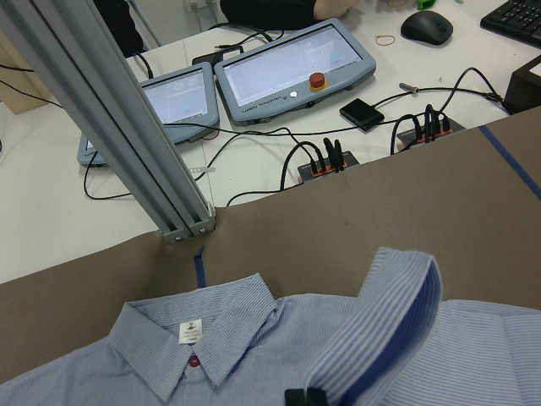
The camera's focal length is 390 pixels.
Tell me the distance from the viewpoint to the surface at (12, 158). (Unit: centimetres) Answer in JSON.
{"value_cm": 87.8}

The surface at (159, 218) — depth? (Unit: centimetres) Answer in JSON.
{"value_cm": 46.0}

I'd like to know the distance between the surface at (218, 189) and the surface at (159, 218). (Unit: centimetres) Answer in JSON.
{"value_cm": 23.6}

